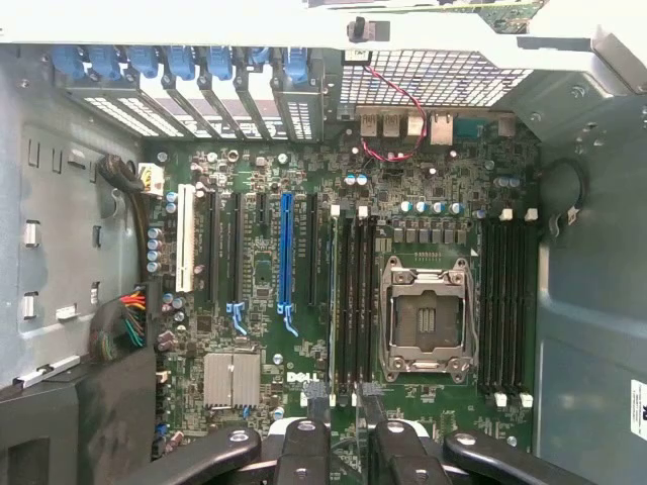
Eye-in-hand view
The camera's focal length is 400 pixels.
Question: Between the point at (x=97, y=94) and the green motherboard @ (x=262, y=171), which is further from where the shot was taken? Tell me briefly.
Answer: Farther: the green motherboard @ (x=262, y=171)

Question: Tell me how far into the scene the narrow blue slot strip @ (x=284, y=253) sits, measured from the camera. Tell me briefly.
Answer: Roughly 32.4 centimeters from the viewpoint.

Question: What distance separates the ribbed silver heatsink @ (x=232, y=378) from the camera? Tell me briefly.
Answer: It's about 32.7 centimeters away.

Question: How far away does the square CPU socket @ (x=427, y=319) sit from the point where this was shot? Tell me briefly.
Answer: Maybe 33.0 centimeters.

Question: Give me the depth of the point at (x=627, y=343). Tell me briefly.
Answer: Approximately 23.4 centimeters.

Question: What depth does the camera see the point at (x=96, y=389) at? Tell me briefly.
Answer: Depth: 23.1 centimeters.

